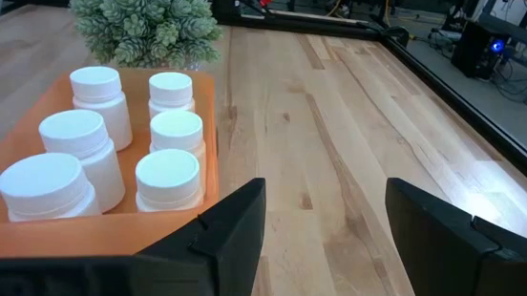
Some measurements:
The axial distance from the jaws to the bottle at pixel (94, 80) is 16.1 cm.
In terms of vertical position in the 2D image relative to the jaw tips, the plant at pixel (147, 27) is further up.
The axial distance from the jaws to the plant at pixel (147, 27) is 23.8 cm.
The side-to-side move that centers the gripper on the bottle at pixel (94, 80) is 18.4 cm to the left.
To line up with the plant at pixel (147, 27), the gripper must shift left.
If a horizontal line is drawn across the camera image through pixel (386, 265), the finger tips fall above it.
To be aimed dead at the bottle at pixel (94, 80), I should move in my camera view up.
